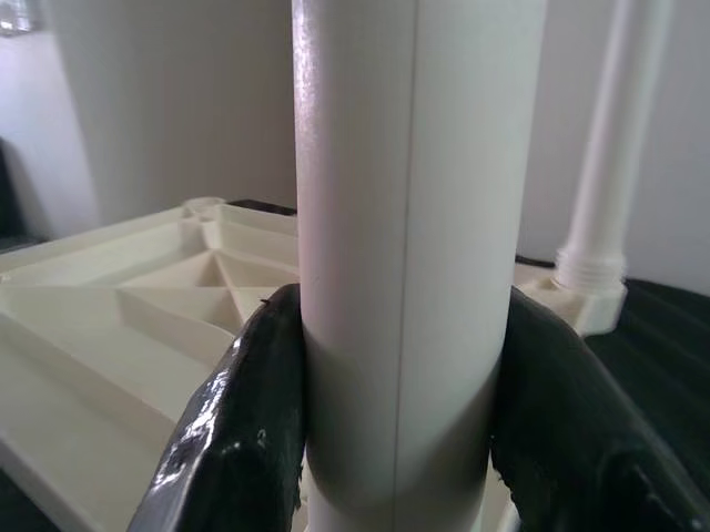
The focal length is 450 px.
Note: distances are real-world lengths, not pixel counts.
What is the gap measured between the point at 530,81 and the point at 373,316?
0.04 meters

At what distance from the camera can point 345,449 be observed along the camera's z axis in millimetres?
72

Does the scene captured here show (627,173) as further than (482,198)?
Yes

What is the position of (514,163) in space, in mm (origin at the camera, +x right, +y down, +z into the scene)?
(23, -15, 65)

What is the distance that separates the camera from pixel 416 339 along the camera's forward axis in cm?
6.5

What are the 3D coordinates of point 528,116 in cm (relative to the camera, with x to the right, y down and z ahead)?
(2.5, -2.2, 6.6)

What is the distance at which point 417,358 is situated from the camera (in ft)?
0.21

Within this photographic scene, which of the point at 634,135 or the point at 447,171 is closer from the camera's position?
the point at 447,171

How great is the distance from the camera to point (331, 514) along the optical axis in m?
0.08

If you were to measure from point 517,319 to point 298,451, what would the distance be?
40mm

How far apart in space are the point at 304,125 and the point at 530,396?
0.169 feet

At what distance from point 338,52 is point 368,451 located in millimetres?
59

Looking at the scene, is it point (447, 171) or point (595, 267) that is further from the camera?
point (595, 267)

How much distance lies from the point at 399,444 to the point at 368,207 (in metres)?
0.04

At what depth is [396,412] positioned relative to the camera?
0.07 metres

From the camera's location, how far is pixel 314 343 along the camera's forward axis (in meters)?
0.07

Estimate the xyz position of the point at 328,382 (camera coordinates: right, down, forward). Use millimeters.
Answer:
(-4, 18, 71)

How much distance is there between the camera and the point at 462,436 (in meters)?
0.07

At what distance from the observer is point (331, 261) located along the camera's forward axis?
67 millimetres

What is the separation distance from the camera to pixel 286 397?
6.6 cm

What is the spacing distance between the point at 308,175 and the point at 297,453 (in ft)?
0.14
